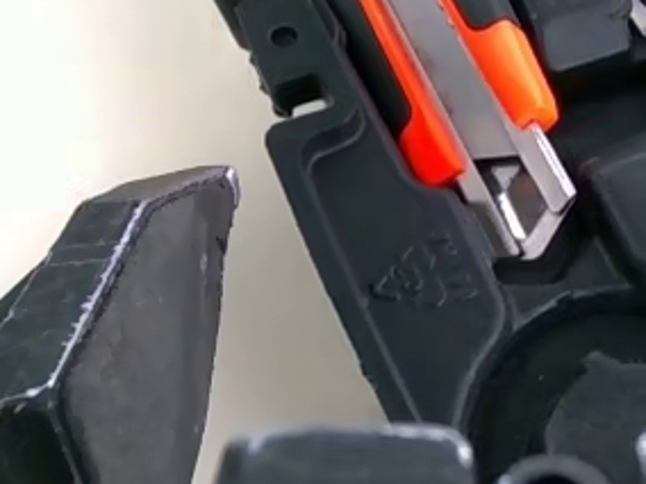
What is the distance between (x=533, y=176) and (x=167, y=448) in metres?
0.088

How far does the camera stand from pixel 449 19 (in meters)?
0.162

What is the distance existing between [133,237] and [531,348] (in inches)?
3.12

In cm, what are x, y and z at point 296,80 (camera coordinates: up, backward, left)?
(2.8, -15.4, 0.4)

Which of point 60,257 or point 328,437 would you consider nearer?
point 328,437

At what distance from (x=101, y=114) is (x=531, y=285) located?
94 mm

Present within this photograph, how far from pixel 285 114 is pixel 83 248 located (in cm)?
8.5

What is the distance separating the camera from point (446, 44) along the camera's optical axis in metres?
0.160

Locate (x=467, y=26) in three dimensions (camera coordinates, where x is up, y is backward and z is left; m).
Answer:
(0.039, -0.160, -0.026)

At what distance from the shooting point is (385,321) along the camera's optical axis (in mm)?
136

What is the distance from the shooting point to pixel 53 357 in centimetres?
6.5

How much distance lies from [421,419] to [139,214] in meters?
0.063

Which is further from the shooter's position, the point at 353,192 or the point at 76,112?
the point at 76,112

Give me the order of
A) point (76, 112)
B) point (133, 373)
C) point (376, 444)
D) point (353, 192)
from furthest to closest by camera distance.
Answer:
1. point (76, 112)
2. point (353, 192)
3. point (133, 373)
4. point (376, 444)

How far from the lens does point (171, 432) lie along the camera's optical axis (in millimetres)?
83

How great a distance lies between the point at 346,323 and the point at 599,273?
0.043 m

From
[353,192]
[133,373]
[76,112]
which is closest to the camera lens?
[133,373]

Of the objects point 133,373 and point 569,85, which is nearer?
point 133,373

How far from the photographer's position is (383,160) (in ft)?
0.485

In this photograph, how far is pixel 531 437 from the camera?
5.24 inches

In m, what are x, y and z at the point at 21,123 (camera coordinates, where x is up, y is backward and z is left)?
(0.024, -0.186, 0.058)

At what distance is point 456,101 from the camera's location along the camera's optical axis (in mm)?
156

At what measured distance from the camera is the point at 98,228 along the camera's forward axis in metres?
0.079
